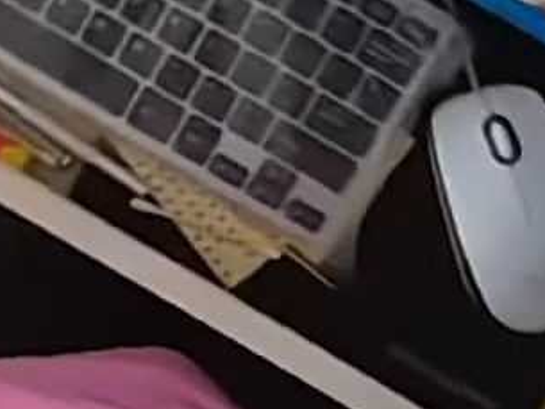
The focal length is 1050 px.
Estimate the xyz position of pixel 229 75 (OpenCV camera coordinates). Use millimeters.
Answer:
(-19, -57, 459)

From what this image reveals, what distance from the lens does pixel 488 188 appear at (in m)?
0.454

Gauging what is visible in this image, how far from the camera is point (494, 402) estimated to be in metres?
0.491

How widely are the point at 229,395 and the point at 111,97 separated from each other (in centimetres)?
15.8

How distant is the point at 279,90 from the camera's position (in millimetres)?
462

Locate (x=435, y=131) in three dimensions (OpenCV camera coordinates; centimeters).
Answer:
(7.1, -3.3, 46.6)

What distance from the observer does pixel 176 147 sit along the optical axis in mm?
466

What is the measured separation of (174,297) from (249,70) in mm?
104

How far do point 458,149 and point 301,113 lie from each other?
0.069 m

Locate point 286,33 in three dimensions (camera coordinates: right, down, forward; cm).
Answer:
(0.6, -7.5, 45.6)

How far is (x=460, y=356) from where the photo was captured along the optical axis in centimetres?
49.1

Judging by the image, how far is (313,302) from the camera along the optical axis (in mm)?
483

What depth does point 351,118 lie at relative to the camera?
46.3 cm

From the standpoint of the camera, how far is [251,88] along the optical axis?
1.513ft

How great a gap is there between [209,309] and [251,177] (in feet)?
0.206

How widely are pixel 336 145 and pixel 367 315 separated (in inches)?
3.19

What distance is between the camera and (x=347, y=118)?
46.3cm

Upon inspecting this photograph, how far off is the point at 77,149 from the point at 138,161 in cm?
2.8
